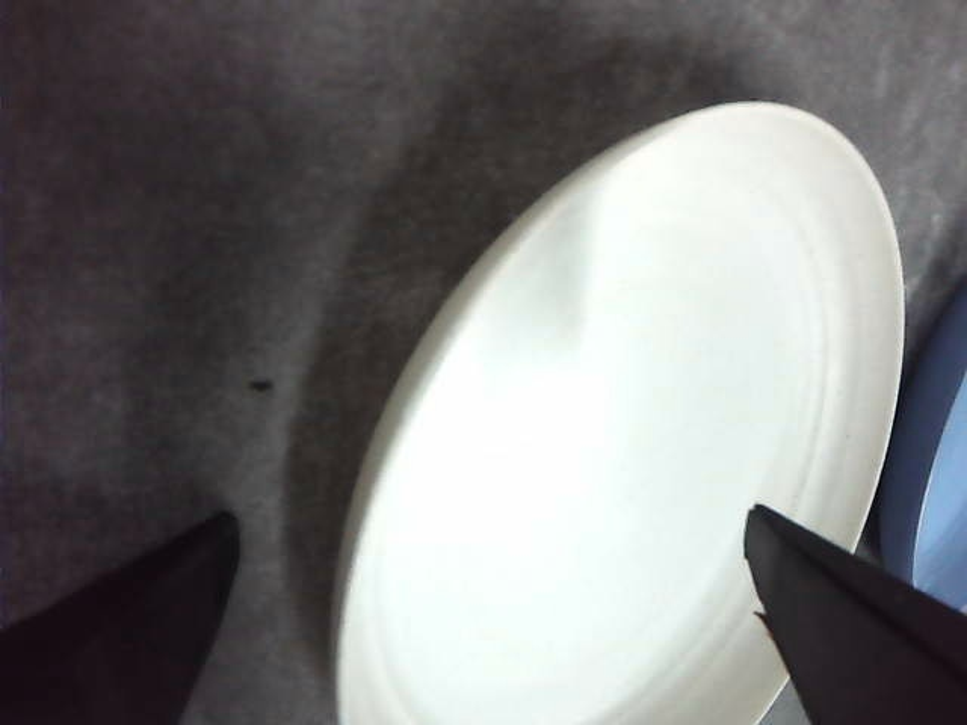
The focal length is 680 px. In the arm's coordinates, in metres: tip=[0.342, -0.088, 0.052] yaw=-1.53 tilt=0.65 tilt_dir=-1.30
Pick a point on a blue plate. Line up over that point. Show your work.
Blue plate: pixel (925, 472)
Where the gripper would land: (416, 477)
Gap right in the picture ≈ 0.226 m
Gap up in the picture ≈ -0.049 m
Picture right, in the arm's axes = (cos(yaw), sin(yaw)) = (cos(-1.53), sin(-1.53)) = (0.041, -0.999)
Picture up, in the arm's axes = (-sin(yaw), cos(yaw)) = (0.999, 0.041)
Move = gap right × picture right + gap up × picture up = 0.226 × (0.041, -0.999) + (-0.049) × (0.999, 0.041) = (-0.040, -0.228) m
Goal = tip + move = (0.342, -0.088) + (-0.040, -0.228) = (0.302, -0.316) m
Length of the move = √((-0.040)² + (-0.228)²) = 0.231 m
Lined up before moving (within 0.02 m)? 0.231 ≥ 0.02, so no
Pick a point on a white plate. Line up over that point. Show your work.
White plate: pixel (667, 355)
Where the gripper would land: (416, 477)
Gap right in the picture ≈ 0.080 m
Gap up in the picture ≈ 0.016 m
Picture right, in the arm's axes = (cos(yaw), sin(yaw)) = (cos(-1.53), sin(-1.53)) = (0.041, -0.999)
Picture up, in the arm's axes = (-sin(yaw), cos(yaw)) = (0.999, 0.041)
Move = gap right × picture right + gap up × picture up = 0.080 × (0.041, -0.999) + 0.016 × (0.999, 0.041) = (0.019, -0.079) m
Goal = tip + move = (0.342, -0.088) + (0.019, -0.079) = (0.361, -0.167) m
Length of the move = √(0.019² + (-0.079)²) = 0.081 m
Lined up before moving (within 0.02 m)? 0.081 ≥ 0.02, so no
